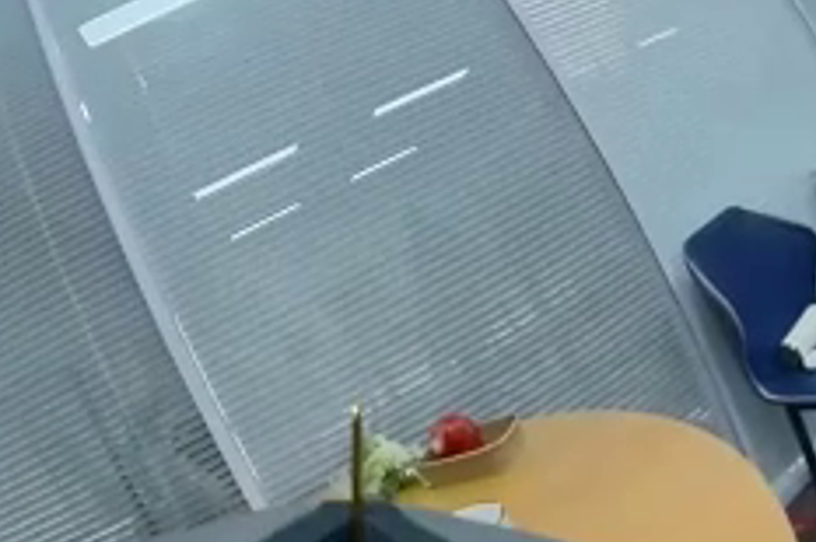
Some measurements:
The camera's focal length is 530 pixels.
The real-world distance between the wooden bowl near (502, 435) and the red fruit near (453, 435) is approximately 85 millimetres.
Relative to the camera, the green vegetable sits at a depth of 836 millimetres.
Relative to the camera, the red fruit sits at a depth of 794 millimetres.
